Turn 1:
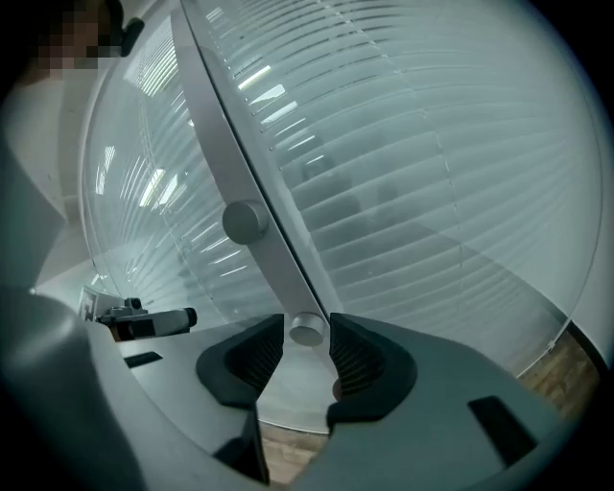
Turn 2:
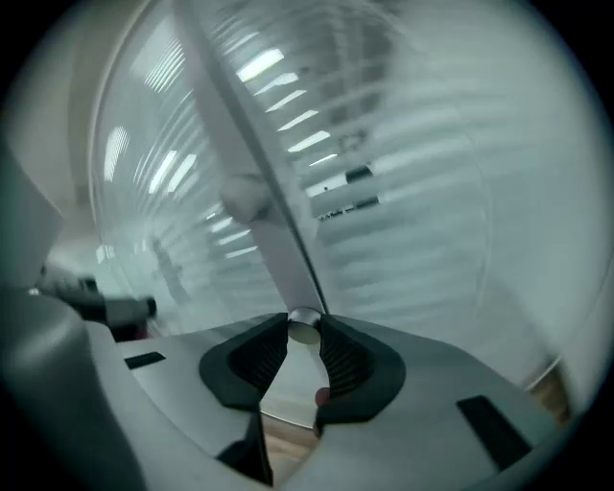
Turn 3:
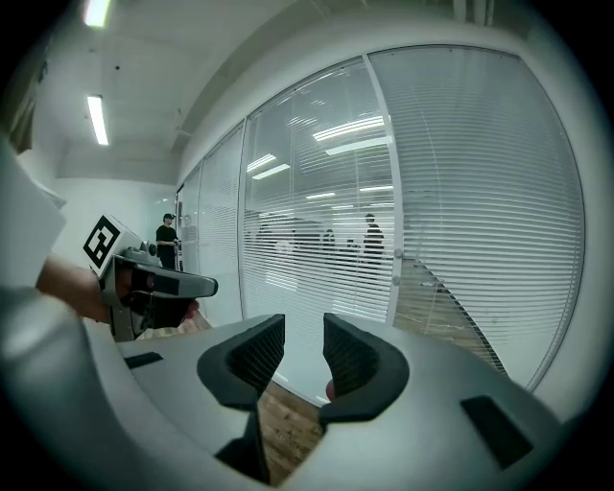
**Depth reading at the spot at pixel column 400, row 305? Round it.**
Approx. 0.53 meters.

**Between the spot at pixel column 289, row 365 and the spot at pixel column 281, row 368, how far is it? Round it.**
Approx. 0.14 meters.

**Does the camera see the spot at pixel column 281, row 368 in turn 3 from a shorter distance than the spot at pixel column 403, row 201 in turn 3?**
No.

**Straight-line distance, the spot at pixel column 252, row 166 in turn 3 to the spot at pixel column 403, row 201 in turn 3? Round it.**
Approx. 1.11 meters.

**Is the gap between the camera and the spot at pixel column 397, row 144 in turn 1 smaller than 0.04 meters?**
No.

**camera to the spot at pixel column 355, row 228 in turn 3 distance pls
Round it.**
Approx. 0.65 meters.

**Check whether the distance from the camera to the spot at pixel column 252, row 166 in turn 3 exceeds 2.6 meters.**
No.

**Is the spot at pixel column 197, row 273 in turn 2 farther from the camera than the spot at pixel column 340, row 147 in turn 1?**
Yes.

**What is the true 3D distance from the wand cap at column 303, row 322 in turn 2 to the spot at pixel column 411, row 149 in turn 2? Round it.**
Approx. 0.14 meters.

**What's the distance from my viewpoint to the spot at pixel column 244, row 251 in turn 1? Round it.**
Approx. 0.15 meters.

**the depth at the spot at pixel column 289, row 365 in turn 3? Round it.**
Approx. 0.91 meters.

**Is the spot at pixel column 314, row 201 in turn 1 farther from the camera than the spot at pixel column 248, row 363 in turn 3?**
Yes.

